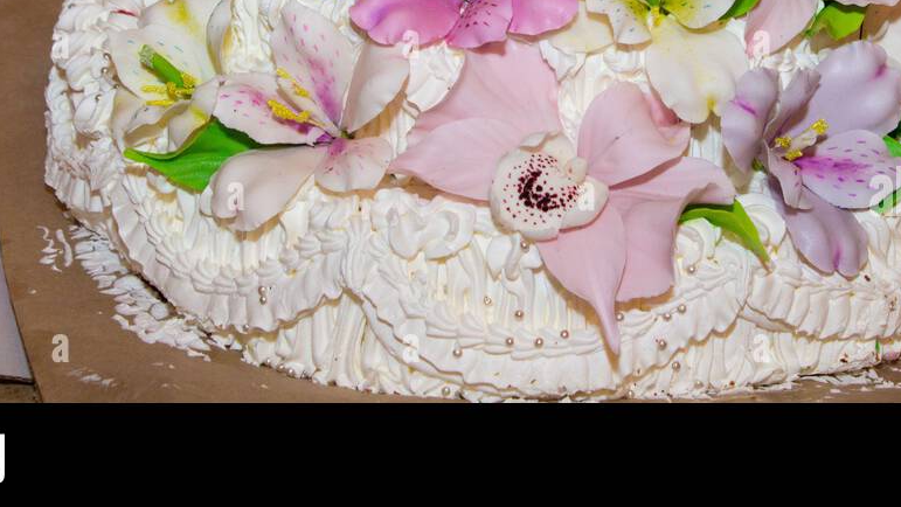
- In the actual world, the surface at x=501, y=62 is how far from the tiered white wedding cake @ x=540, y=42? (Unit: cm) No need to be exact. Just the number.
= 2
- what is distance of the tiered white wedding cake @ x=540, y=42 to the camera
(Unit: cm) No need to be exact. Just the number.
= 109
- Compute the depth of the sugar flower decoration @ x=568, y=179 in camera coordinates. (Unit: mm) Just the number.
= 1074
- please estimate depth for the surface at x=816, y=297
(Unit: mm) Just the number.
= 1103
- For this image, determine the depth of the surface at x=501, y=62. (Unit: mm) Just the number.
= 1086
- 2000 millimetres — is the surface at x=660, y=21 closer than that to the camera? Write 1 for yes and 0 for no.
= 1
